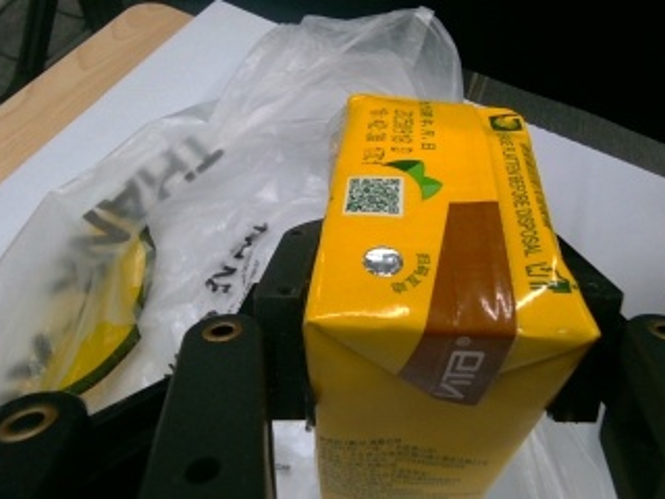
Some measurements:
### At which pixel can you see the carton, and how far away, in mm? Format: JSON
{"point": [429, 302], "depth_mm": 68}

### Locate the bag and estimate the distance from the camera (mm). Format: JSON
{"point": [140, 238], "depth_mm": 253}

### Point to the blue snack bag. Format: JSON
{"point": null}

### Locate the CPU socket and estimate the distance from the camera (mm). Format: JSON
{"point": null, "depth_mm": null}

